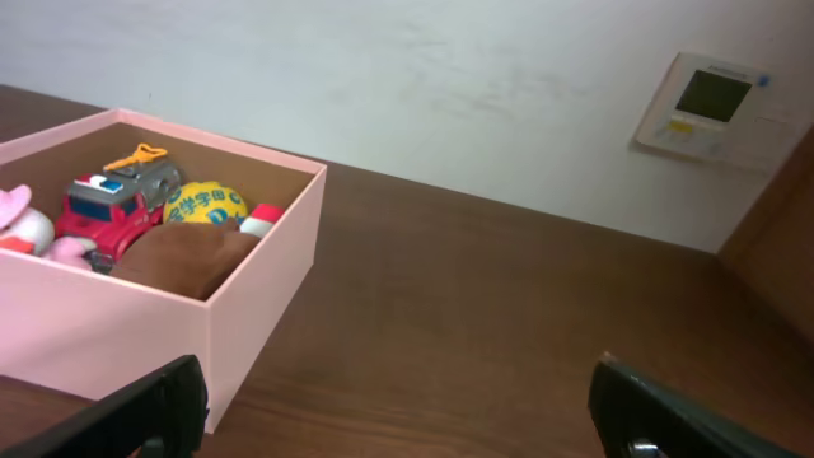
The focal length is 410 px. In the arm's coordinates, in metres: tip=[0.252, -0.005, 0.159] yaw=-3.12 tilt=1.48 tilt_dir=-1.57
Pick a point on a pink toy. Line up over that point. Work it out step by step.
Pink toy: at (27, 228)
Where the gripper would land: below the image
Offset right in the image ≈ -0.201 m
Offset up in the image ≈ 0.137 m
Image right, in the arm's axes = (cos(yaw), sin(yaw)) = (cos(-3.12), sin(-3.12)) = (-1.000, -0.022)
Image up, in the arm's axes = (-sin(yaw), cos(yaw)) = (0.022, -1.000)
Move = offset right * image right + offset up * image up = -0.201 * (-1.000, -0.022) + 0.137 * (0.022, -1.000) = (0.204, -0.133) m
Goal = tip + move = (0.252, -0.005) + (0.204, -0.133) = (0.456, -0.138) m
Length of the move = sqrt(0.204^2 + (-0.133)^2) = 0.244 m
Lined up already (within 0.02 m)? 0.244 >= 0.02, so no
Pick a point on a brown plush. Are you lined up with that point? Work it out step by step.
Brown plush: at (185, 256)
Where the gripper would land: below the image
Offset right in the image ≈ -0.117 m
Offset up in the image ≈ 0.147 m
Image right, in the arm's axes = (cos(yaw), sin(yaw)) = (cos(-3.12), sin(-3.12)) = (-1.000, -0.022)
Image up, in the arm's axes = (-sin(yaw), cos(yaw)) = (0.022, -1.000)
Move = offset right * image right + offset up * image up = -0.117 * (-1.000, -0.022) + 0.147 * (0.022, -1.000) = (0.120, -0.144) m
Goal = tip + move = (0.252, -0.005) + (0.120, -0.144) = (0.372, -0.149) m
Length of the move = sqrt(0.120^2 + (-0.144)^2) = 0.187 m
Lined up (within 0.02 m)? 0.187 >= 0.02, so no
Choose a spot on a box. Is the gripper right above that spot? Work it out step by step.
Box: at (94, 328)
Where the gripper would land: below the image
Offset right in the image ≈ -0.134 m
Offset up in the image ≈ 0.086 m
Image right, in the arm's axes = (cos(yaw), sin(yaw)) = (cos(-3.12), sin(-3.12)) = (-1.000, -0.022)
Image up, in the arm's axes = (-sin(yaw), cos(yaw)) = (0.022, -1.000)
Move = offset right * image right + offset up * image up = -0.134 * (-1.000, -0.022) + 0.086 * (0.022, -1.000) = (0.136, -0.083) m
Goal = tip + move = (0.252, -0.005) + (0.136, -0.083) = (0.388, -0.088) m
Length of the move = sqrt(0.136^2 + (-0.083)^2) = 0.159 m
Lined up (within 0.02 m)? 0.159 >= 0.02, so no
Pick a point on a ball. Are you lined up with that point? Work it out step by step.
Ball: at (205, 202)
Where the gripper would land: below the image
Offset right in the image ≈ -0.138 m
Offset up in the image ≈ 0.227 m
Image right, in the arm's axes = (cos(yaw), sin(yaw)) = (cos(-3.12), sin(-3.12)) = (-1.000, -0.022)
Image up, in the arm's axes = (-sin(yaw), cos(yaw)) = (0.022, -1.000)
Move = offset right * image right + offset up * image up = -0.138 * (-1.000, -0.022) + 0.227 * (0.022, -1.000) = (0.143, -0.224) m
Goal = tip + move = (0.252, -0.005) + (0.143, -0.224) = (0.395, -0.229) m
Length of the move = sqrt(0.143^2 + (-0.224)^2) = 0.266 m
Lined up (within 0.02 m)? 0.266 >= 0.02, so no
